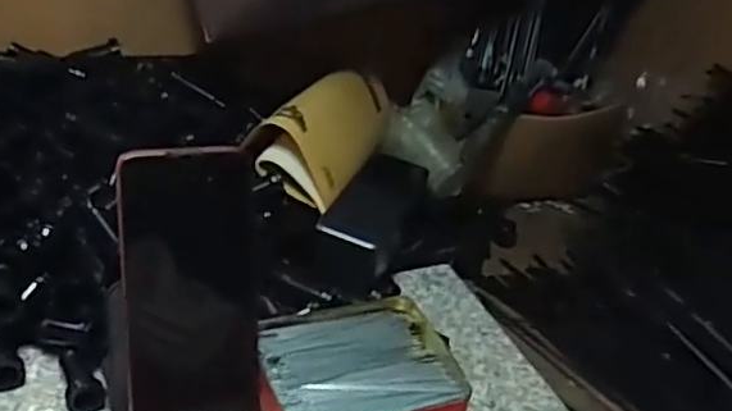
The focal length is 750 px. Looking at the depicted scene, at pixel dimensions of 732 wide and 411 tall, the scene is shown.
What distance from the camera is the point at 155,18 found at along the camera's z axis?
2.250ft

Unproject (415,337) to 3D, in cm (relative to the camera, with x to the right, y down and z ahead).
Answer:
(3.5, 9.3, 52.9)

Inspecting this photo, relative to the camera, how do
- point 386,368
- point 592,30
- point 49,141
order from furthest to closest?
point 592,30 > point 49,141 > point 386,368

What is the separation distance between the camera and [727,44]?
752mm

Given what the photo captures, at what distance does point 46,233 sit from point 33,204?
0.162ft

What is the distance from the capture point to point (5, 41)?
62.4 centimetres

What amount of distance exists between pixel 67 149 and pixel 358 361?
28.0cm

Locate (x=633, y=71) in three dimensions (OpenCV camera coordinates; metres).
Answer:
(0.289, -0.146, 0.832)

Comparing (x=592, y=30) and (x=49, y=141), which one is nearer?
(x=49, y=141)

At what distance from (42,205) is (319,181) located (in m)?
0.212

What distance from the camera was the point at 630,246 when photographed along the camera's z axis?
2.129 feet

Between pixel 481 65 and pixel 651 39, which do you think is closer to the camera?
pixel 481 65

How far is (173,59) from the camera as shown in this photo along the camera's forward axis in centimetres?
71.1

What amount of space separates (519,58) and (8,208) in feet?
1.598

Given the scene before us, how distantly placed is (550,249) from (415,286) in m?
0.141

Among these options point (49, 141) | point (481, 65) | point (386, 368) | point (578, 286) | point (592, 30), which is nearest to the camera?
point (386, 368)

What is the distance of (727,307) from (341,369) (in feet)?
0.993

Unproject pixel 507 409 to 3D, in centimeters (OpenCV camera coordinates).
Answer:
(9.7, 14.1, 52.6)

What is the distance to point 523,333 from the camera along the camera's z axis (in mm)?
636

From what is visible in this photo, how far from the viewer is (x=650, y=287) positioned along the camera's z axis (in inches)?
24.43

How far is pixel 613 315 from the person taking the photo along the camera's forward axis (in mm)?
620

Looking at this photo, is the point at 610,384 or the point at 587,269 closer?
the point at 610,384

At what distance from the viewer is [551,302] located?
65.0 cm
